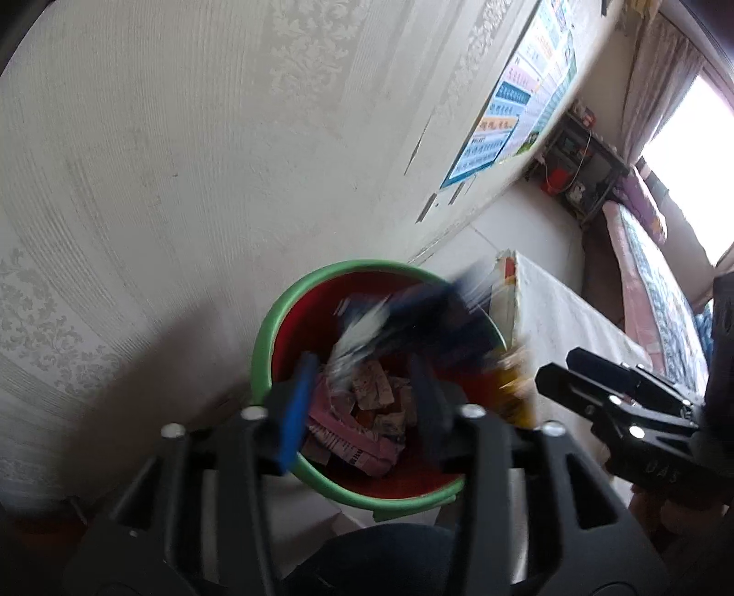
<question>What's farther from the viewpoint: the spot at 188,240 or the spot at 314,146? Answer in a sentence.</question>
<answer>The spot at 314,146 lies farther out.</answer>
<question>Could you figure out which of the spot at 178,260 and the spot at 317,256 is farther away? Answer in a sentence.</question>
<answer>It would be the spot at 317,256.</answer>
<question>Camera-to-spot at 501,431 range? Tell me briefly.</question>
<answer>Estimated at 0.065 m.</answer>
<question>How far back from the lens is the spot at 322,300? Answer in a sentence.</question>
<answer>It's about 0.293 m away.</answer>
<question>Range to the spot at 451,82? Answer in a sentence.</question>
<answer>It's about 0.284 m away.</answer>
